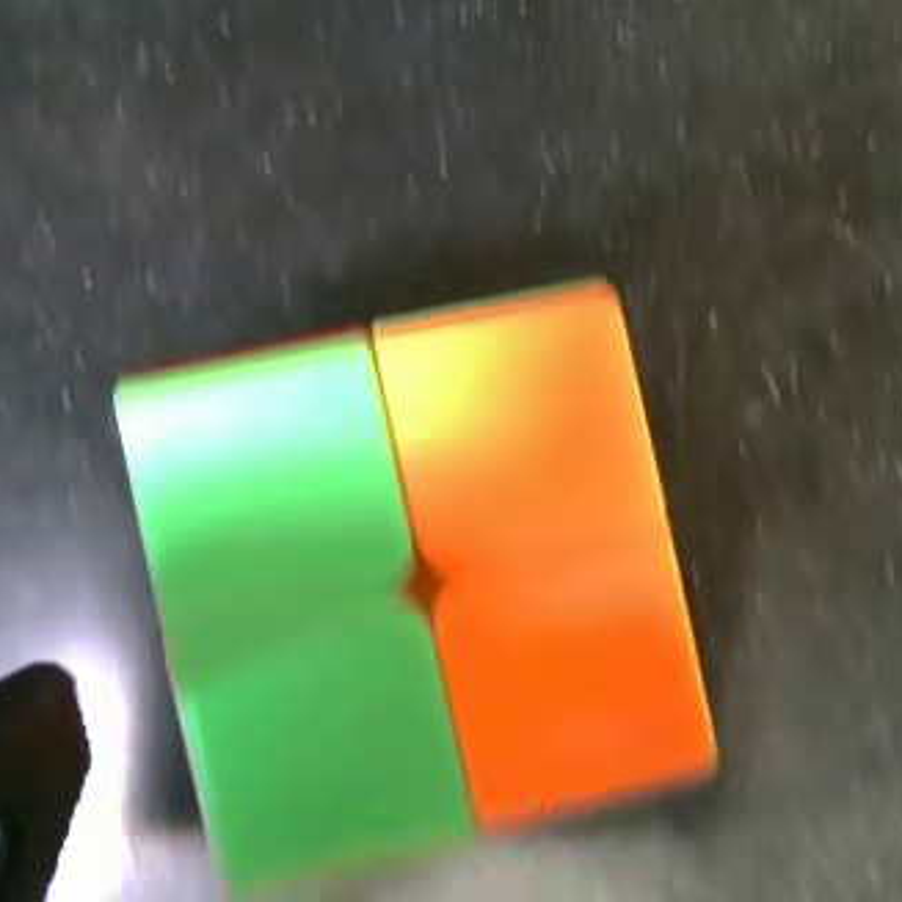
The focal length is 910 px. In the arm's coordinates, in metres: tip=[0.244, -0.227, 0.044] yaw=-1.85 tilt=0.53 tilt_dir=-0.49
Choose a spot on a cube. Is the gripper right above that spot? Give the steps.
Cube: pixel (406, 586)
Where the gripper would land: (506, 667)
Gap right in the picture ≈ -0.012 m
Gap up in the picture ≈ 0.010 m
Picture right, in the arm's axes = (cos(yaw), sin(yaw)) = (cos(-1.85), sin(-1.85)) = (-0.276, -0.961)
Picture up, in the arm's axes = (-sin(yaw), cos(yaw)) = (0.961, -0.276)
Move = gap right * picture right + gap up * picture up = -0.012 * (-0.276, -0.961) + 0.010 * (0.961, -0.276) = (0.013, 0.009) m
New position = tip + move = (0.244, -0.227) + (0.013, 0.009) = (0.257, -0.218) m
Length of the move = sqrt(0.013^2 + 0.009^2) = 0.016 m
Lined up (within 0.02 m)? 0.016 < 0.02, so yes
